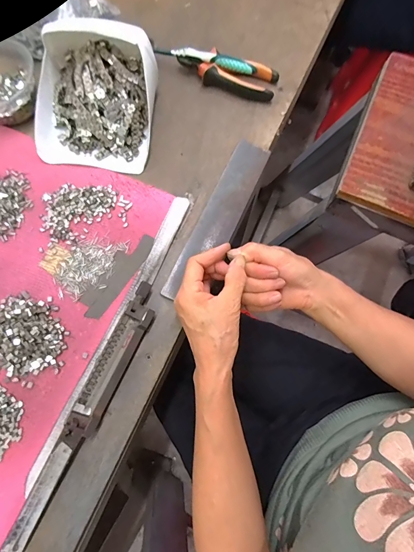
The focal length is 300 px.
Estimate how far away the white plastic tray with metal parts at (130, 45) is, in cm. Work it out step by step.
Edges: (96, 18), (96, 168)
Real size across the line of sight ≈ 20.0 cm
Size in the image = 168 - 18 = 150 px
Depth = focal length * real size / size in the image = 300 * 20.0 / 150 = 40.0 cm
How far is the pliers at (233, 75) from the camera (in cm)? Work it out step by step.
Edges: (176, 52), (276, 84)
Real size across the line of sight ≈ 15.9 cm
Size in the image = sqrt((276 - 176)^2 + (84 - 52)^2) = 105 px
Depth = focal length * real size / size in the image = 300 * 15.9 / 105 = 45.4 cm
